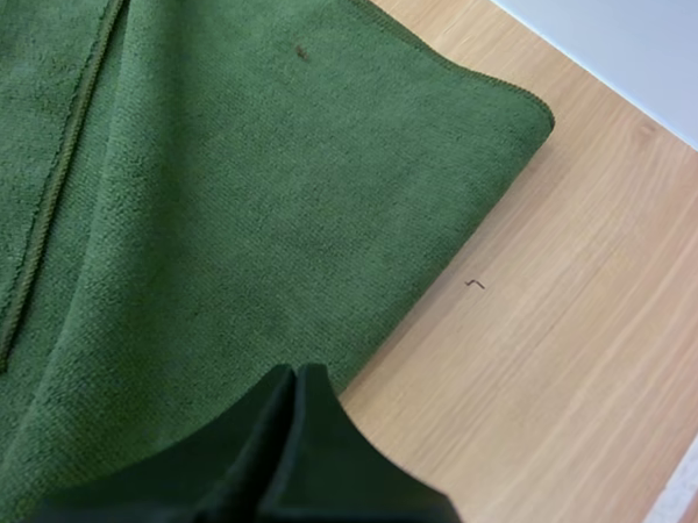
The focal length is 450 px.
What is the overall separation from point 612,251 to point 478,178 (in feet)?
0.269

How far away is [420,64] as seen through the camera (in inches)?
9.92

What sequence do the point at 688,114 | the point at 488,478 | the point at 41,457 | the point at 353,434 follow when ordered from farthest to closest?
the point at 688,114
the point at 488,478
the point at 41,457
the point at 353,434

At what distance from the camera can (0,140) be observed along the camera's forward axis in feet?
0.745

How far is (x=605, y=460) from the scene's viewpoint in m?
0.202

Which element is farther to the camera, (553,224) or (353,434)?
(553,224)

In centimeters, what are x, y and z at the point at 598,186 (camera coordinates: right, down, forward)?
(13.5, -4.1, 24.2)

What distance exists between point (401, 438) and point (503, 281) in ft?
0.297

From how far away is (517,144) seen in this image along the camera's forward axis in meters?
0.224

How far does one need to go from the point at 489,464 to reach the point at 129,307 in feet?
0.554

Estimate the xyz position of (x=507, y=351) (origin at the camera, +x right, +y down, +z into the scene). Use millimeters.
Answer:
(76, 43, 215)

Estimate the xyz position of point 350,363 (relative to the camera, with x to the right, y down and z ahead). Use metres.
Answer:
(0.001, 0.045, 0.201)

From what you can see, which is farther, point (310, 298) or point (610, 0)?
point (610, 0)

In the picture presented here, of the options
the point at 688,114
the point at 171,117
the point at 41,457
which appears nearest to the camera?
the point at 41,457

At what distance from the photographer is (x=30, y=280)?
0.680ft

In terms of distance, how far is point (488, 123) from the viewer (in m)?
0.229

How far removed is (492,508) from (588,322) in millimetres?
99

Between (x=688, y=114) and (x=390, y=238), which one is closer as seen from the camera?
(x=390, y=238)

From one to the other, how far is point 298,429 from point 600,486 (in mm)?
184

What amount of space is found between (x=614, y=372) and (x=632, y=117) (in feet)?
0.480

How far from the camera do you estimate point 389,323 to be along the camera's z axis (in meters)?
0.206

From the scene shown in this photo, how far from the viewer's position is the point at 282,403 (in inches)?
3.73

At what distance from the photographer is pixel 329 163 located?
9.15 inches
